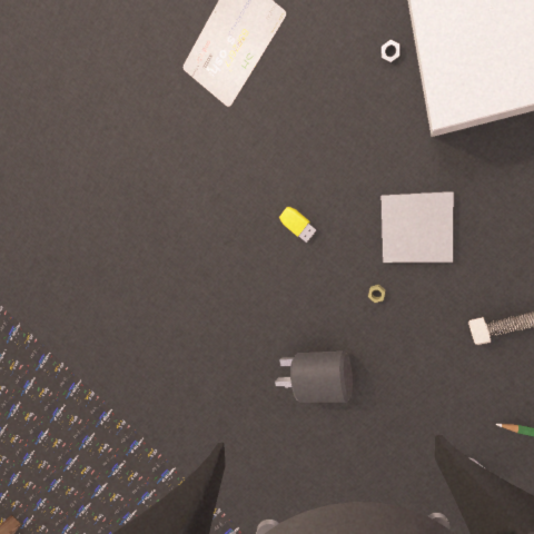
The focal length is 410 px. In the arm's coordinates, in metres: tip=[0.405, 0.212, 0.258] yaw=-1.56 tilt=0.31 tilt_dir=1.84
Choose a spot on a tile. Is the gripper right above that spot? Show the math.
Tile: pixel (417, 227)
Going straight down, the gripper lands at: (386, 281)
Gap right in the image ~ 0.024 m
Gap up in the image ~ 0.049 m
Image right, in the arm's axes = (cos(yaw), sin(yaw)) = (cos(-1.56), sin(-1.56)) = (0.011, -1.000)
Image up, in the arm's axes = (-sin(yaw), cos(yaw)) = (1.000, 0.011)
Move = gap right * image right + gap up * image up = 0.024 * (0.011, -1.000) + 0.049 * (1.000, 0.011) = (0.049, -0.023) m
New position = tip + move = (0.405, 0.212) + (0.049, -0.023) = (0.454, 0.189) m
Distance to move = sqrt(0.049**2 + (-0.023)**2) = 0.054 m
Lined up (within 0.02 m)? 0.054 >= 0.02, so no
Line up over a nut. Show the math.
Nut: pixel (376, 298)
Going straight down, the gripper lands at: (386, 281)
Gap right in the image ~ -0.008 m
Gap up in the image ~ -0.014 m
Image right, in the arm's axes = (cos(yaw), sin(yaw)) = (cos(-1.56), sin(-1.56)) = (0.011, -1.000)
Image up, in the arm's axes = (-sin(yaw), cos(yaw)) = (1.000, 0.011)
Move = gap right * image right + gap up * image up = -0.008 * (0.011, -1.000) + (-0.014) * (1.000, 0.011) = (-0.014, 0.008) m
New position = tip + move = (0.405, 0.212) + (-0.014, 0.008) = (0.391, 0.220) m
Distance to move = sqrt((-0.014)**2 + 0.008**2) = 0.016 m
Lined up to begin with (within 0.02 m)? 0.016 < 0.02, so yes
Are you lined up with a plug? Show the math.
Plug: pixel (297, 224)
Going straight down, the gripper lands at: (386, 281)
Gap right in the image ~ -0.075 m
Gap up in the image ~ 0.050 m
Image right, in the arm's axes = (cos(yaw), sin(yaw)) = (cos(-1.56), sin(-1.56)) = (0.011, -1.000)
Image up, in the arm's axes = (-sin(yaw), cos(yaw)) = (1.000, 0.011)
Move = gap right * image right + gap up * image up = -0.075 * (0.011, -1.000) + 0.050 * (1.000, 0.011) = (0.049, 0.076) m
New position = tip + move = (0.405, 0.212) + (0.049, 0.076) = (0.454, 0.288) m
Distance to move = sqrt(0.049**2 + 0.076**2) = 0.090 m
Lined up (within 0.02 m)? 0.090 >= 0.02, so no
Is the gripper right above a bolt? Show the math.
Bolt: pixel (504, 326)
Going straight down, the gripper lands at: (386, 281)
Gap right in the image ~ 0.093 m
Gap up in the image ~ -0.027 m
Image right, in the arm's axes = (cos(yaw), sin(yaw)) = (cos(-1.56), sin(-1.56)) = (0.011, -1.000)
Image up, in the arm's axes = (-sin(yaw), cos(yaw)) = (1.000, 0.011)
Move = gap right * image right + gap up * image up = 0.093 * (0.011, -1.000) + (-0.027) * (1.000, 0.011) = (-0.026, -0.093) m
New position = tip + move = (0.405, 0.212) + (-0.026, -0.093) = (0.379, 0.119) m
Distance to move = sqrt((-0.026)**2 + (-0.093)**2) = 0.097 m
Lined up (within 0.02 m)? 0.097 >= 0.02, so no
